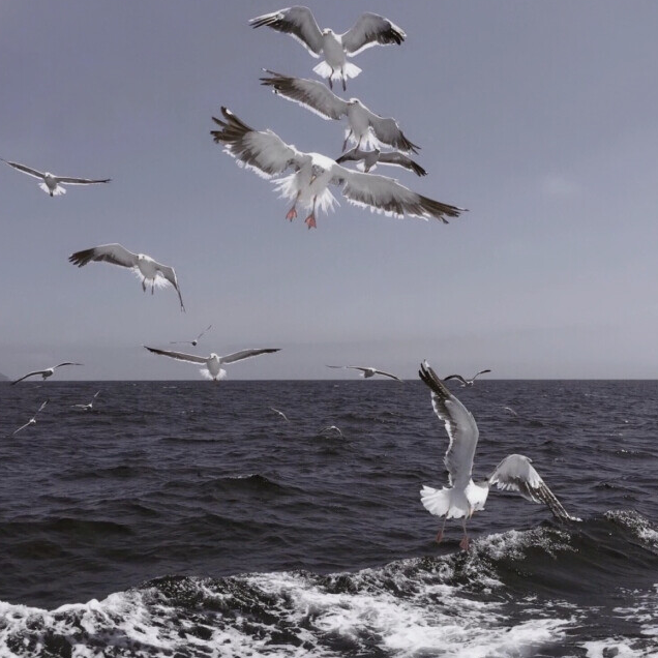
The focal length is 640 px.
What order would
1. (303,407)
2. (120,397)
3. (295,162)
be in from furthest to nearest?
(120,397) → (303,407) → (295,162)

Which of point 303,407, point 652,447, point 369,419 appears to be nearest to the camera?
point 652,447

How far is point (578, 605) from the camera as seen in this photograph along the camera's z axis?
9.57m

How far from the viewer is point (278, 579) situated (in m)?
10.1

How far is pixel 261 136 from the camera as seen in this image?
6821 millimetres

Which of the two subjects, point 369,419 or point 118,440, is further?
point 369,419

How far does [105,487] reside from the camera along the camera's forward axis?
56.6ft

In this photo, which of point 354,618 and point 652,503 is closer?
point 354,618

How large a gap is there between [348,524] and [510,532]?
3.38 m

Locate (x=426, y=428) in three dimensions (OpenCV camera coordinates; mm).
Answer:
(5405, 5517, 35063)

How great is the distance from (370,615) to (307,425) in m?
27.1

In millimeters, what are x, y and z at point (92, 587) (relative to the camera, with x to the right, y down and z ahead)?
(-3628, 3964, 9828)

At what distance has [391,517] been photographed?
14.3 m

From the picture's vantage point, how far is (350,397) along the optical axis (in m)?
77.0

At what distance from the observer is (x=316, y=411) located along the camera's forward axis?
49012 mm

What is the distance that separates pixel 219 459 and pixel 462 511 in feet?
47.4

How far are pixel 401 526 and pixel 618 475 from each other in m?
9.93

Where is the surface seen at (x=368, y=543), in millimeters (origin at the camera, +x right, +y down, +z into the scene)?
(767, 4125, 12209)

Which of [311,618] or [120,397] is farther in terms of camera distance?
[120,397]

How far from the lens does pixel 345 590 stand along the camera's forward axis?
9.70m

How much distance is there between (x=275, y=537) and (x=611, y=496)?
30.7 ft

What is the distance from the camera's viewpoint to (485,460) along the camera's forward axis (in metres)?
21.8

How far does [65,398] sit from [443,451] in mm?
54481
